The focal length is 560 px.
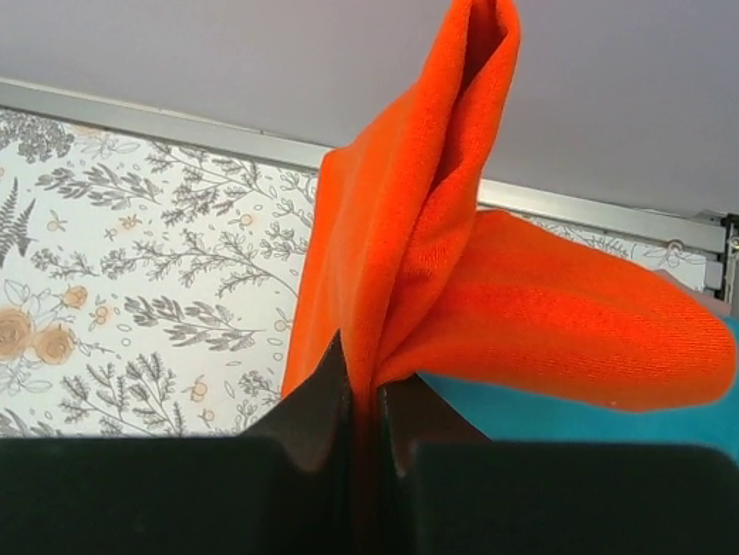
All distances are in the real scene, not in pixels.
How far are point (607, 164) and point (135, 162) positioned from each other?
0.367 m

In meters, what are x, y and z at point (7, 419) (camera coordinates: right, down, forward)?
(-0.267, 0.104, 0.411)

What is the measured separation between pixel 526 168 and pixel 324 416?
366 mm

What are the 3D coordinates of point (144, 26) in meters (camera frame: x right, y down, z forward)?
(-0.143, -0.160, 0.351)

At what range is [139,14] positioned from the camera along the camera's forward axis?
340mm

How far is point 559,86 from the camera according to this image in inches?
12.20

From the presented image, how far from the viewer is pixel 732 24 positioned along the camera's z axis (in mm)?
238

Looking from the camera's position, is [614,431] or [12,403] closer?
[614,431]

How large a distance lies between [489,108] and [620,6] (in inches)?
7.37

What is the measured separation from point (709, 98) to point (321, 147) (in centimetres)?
27.7

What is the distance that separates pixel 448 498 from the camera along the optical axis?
3.2 cm

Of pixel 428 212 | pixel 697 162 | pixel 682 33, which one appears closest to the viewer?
pixel 428 212

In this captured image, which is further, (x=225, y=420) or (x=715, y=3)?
(x=225, y=420)

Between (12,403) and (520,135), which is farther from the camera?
(12,403)

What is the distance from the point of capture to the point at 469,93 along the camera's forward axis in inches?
4.21

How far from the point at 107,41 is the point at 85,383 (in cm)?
24.6

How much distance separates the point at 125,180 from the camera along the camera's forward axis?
45.6 centimetres

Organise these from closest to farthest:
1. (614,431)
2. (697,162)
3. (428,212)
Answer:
(428,212), (614,431), (697,162)

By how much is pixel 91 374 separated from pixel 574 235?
1.243 ft

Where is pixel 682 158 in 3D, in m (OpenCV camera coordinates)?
(0.201, -0.076, 0.353)

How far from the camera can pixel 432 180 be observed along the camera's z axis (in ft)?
0.347

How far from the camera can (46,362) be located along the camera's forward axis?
1.379 feet

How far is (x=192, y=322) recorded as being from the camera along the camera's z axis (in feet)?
1.384
